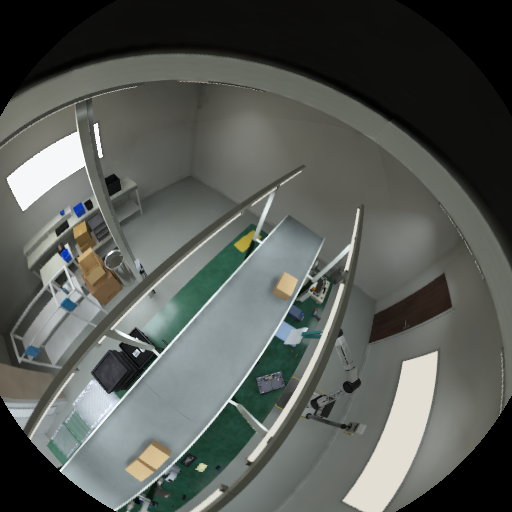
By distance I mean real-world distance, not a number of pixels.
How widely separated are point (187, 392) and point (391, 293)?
4298 millimetres

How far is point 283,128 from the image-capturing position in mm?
2486

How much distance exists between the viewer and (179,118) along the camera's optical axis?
2775 mm

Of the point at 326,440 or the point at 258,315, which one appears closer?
the point at 258,315

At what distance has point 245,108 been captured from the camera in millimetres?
2511

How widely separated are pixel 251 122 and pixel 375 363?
510.0 centimetres

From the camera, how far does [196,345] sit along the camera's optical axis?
3.785 feet

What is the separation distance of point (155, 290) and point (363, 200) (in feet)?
12.473

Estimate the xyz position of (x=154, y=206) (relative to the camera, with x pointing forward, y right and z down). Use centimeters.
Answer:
(345.4, -232.5, -113.4)

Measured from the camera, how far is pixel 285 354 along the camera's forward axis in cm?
177.7

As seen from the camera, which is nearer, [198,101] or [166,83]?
[166,83]

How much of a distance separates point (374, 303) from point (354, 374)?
3320 mm

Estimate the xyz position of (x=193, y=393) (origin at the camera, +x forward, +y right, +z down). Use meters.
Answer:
(0.932, -0.448, 0.986)

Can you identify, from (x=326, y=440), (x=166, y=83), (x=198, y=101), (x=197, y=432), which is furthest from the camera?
(x=198, y=101)

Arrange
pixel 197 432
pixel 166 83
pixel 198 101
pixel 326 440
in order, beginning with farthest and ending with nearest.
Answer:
pixel 198 101 → pixel 166 83 → pixel 326 440 → pixel 197 432

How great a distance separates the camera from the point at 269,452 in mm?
351

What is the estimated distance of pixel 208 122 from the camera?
3065mm

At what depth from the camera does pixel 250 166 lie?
132.18 inches

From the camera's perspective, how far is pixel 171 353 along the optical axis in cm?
105.9

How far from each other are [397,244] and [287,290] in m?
2.672

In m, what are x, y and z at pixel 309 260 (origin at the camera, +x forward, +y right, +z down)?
(1.954, 0.614, 0.052)

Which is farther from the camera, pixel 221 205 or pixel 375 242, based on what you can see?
pixel 221 205

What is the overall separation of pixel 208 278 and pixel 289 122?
2.814 metres
